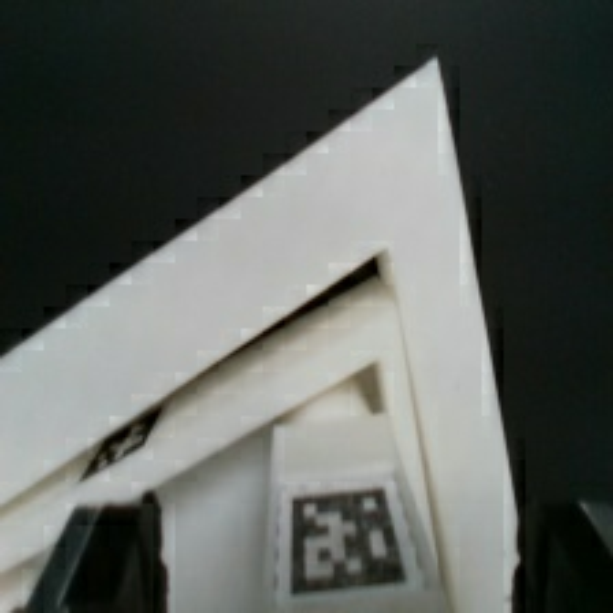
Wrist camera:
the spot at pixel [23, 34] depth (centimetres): 13
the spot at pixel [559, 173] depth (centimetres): 14
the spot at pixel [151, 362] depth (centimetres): 11
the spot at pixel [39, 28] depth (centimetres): 13
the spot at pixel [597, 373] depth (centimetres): 14
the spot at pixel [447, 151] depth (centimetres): 11
